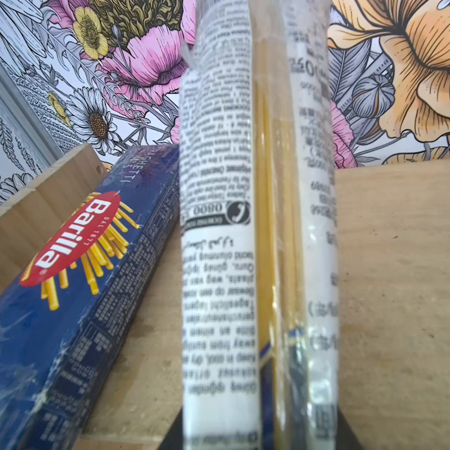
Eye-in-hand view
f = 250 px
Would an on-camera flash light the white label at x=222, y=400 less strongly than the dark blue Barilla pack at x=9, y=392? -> no
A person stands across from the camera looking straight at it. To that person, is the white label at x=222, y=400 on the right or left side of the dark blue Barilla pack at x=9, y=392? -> left
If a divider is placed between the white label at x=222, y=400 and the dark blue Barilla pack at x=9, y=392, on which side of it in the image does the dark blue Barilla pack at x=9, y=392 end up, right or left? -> left
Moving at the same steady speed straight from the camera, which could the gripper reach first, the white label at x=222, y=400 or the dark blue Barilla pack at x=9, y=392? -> the white label
